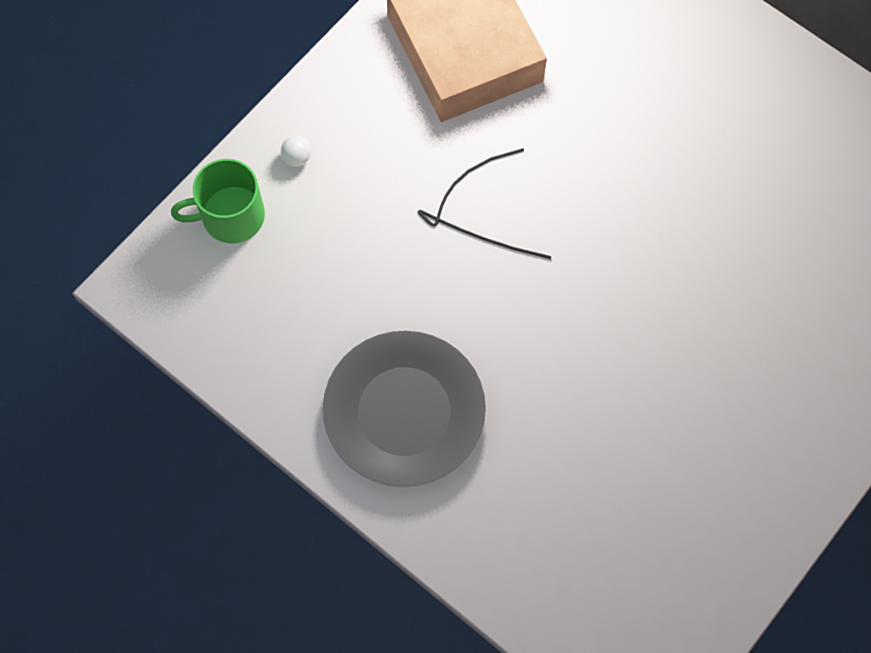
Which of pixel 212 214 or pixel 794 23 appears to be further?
pixel 794 23

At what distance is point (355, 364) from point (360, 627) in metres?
0.754

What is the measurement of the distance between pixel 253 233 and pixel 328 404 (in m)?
0.272

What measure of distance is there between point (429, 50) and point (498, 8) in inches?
4.71

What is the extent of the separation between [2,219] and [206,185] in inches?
37.14

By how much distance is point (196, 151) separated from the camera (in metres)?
2.781

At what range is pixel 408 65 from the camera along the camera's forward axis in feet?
6.744

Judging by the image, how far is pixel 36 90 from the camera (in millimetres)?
2826

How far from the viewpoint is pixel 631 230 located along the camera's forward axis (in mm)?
1969

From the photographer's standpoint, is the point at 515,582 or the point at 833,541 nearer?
the point at 515,582

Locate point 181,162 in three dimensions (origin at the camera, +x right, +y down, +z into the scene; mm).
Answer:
(-495, -319, 2773)

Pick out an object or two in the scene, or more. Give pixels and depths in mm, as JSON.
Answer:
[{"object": "mug", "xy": [225, 201], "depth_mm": 1977}]

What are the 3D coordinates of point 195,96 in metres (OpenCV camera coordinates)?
(-0.477, -0.457, 2.823)

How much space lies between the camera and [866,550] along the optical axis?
2520 mm

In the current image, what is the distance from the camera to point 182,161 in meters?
2.774

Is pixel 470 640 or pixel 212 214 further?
pixel 470 640

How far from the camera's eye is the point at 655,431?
187.1 centimetres

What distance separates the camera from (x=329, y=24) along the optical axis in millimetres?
2880
